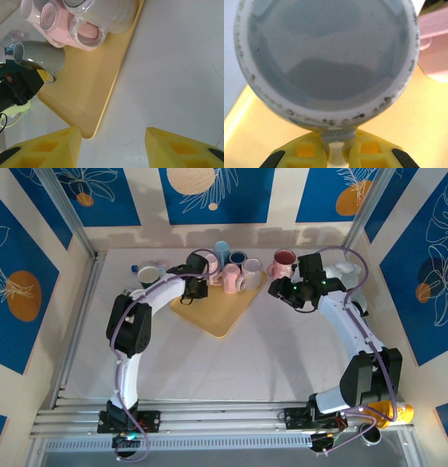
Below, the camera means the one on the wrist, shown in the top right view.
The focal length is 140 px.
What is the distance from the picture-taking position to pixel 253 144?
5.31 inches

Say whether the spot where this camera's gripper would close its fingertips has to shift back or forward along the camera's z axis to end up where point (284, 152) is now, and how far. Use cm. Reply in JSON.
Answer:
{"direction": "back", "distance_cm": 3.2}

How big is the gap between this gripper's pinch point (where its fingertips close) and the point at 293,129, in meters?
0.06

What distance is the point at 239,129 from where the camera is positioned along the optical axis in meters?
0.13

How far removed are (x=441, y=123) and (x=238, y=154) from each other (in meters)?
0.21

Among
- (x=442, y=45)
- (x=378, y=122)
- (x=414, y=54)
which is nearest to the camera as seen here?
(x=414, y=54)

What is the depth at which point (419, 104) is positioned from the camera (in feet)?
0.49

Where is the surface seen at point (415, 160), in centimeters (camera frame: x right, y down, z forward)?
(8.6, 8.4, 14.8)

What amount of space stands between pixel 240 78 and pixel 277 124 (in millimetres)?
58

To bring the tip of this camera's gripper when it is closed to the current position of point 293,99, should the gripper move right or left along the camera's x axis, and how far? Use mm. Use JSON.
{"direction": "left", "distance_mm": 17}

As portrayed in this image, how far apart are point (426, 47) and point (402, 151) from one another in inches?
4.23

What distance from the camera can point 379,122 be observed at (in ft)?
0.48

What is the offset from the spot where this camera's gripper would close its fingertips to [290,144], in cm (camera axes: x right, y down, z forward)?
(-2.4, -0.4, -2.4)

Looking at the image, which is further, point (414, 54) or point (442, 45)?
point (442, 45)

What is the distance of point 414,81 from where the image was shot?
0.15 metres

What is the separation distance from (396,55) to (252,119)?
142 mm

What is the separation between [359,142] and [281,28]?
6.4 centimetres

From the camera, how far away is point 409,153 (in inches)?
5.83

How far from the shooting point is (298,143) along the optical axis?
0.230 ft

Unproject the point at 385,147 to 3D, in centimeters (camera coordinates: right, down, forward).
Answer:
(2.3, 3.0, 6.4)

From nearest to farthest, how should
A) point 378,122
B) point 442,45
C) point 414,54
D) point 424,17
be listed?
point 414,54 → point 424,17 → point 442,45 → point 378,122

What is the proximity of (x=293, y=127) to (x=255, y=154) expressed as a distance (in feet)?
0.15

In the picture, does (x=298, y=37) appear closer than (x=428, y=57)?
Yes

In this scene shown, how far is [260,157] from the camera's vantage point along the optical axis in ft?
0.44

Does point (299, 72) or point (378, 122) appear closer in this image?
point (299, 72)

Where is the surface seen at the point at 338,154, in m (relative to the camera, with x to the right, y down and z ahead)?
(0.001, 0.034, 0.066)

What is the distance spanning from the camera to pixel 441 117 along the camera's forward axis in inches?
5.94
